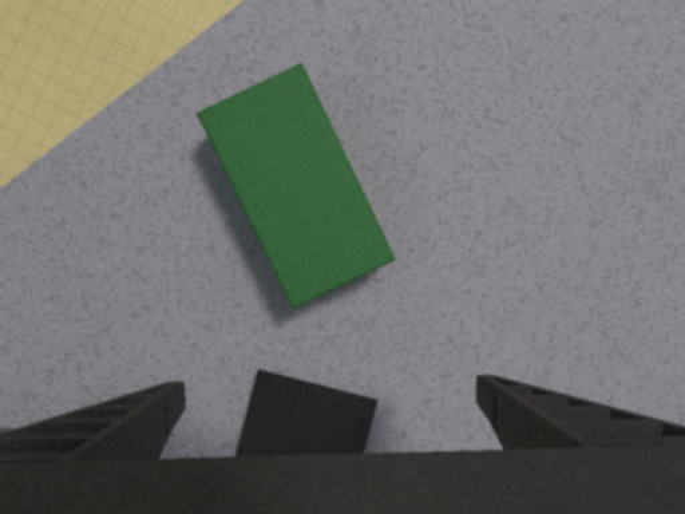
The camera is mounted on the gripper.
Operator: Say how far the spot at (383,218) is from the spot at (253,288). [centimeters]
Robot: 6.5
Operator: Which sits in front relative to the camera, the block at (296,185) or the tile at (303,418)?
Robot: block
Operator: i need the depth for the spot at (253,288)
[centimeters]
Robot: 21.2
